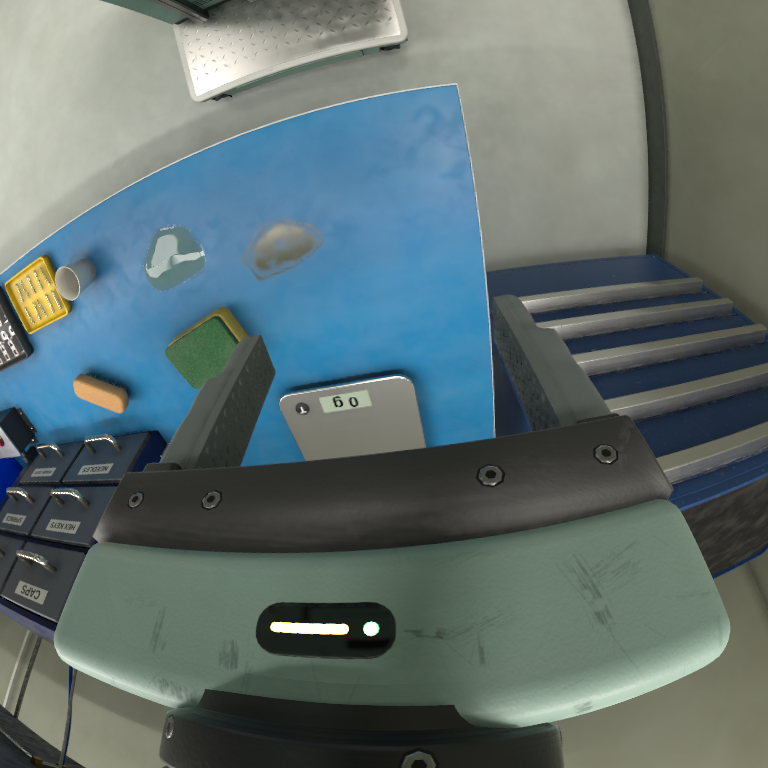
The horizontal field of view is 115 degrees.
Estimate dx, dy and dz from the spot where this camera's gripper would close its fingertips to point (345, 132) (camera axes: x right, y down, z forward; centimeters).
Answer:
(-3.2, -20.9, 14.4)

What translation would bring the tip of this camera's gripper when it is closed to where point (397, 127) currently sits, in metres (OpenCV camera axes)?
(0.015, -0.213, 0.141)

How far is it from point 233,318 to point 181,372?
0.096m

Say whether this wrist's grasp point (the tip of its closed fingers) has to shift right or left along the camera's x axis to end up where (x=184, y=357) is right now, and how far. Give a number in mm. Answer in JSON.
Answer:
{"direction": "left", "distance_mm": 229}

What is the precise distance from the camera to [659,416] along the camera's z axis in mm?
492

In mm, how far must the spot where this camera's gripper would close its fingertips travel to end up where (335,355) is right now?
293

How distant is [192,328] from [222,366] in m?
0.057

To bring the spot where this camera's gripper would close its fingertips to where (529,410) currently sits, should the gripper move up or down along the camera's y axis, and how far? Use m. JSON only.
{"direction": "down", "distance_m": 0.027}

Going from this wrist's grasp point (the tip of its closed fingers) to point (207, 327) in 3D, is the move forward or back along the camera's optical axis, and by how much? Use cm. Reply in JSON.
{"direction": "forward", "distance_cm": 22.8}

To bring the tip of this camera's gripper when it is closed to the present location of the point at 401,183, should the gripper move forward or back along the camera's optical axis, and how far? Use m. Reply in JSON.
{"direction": "forward", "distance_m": 0.173}

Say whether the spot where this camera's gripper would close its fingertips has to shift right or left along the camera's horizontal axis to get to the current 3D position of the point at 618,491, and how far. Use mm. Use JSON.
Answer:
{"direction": "right", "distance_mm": 39}

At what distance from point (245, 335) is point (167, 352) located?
0.324 ft

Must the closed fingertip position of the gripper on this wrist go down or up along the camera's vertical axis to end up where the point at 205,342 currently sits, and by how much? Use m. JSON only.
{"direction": "up", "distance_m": 0.027}

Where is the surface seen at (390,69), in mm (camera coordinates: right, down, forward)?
(18, -875, 813)

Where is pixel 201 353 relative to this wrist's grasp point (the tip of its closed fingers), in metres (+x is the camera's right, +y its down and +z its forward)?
(-0.204, -0.015, 0.248)

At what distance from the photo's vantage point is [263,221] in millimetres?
345

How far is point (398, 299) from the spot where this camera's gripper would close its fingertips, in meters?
0.256

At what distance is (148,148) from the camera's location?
0.905 meters

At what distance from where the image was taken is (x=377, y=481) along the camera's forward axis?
6.3 cm

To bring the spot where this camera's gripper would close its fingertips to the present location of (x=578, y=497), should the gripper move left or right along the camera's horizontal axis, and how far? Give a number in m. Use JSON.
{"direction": "right", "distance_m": 0.033}
